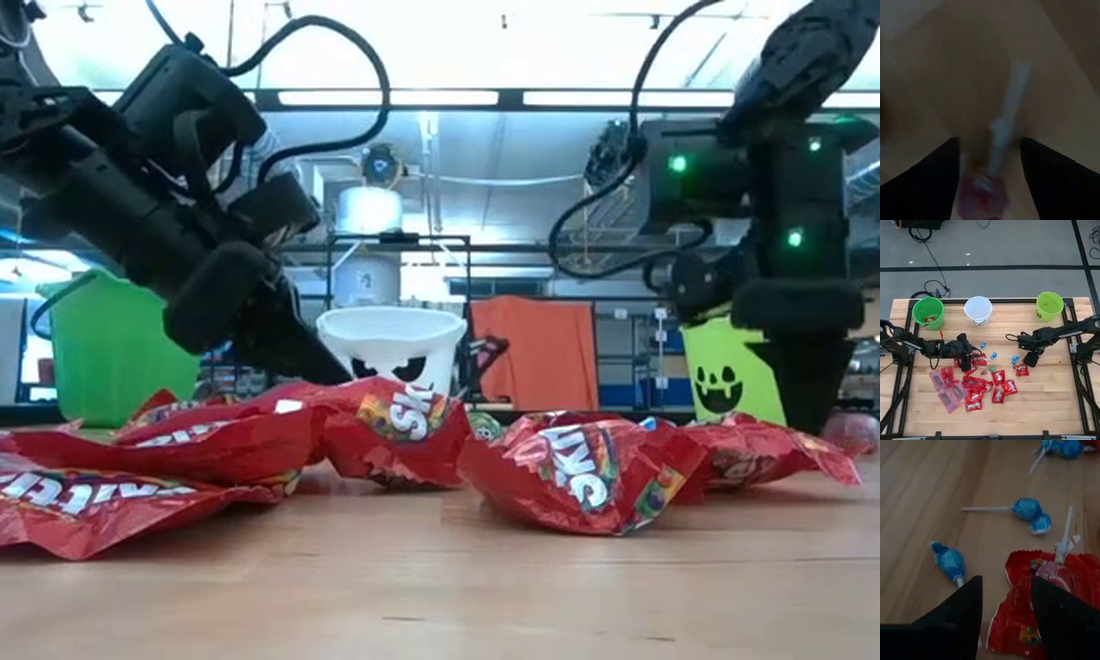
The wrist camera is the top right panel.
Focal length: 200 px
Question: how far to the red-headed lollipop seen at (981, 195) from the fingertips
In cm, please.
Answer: Approximately 2.8 cm.

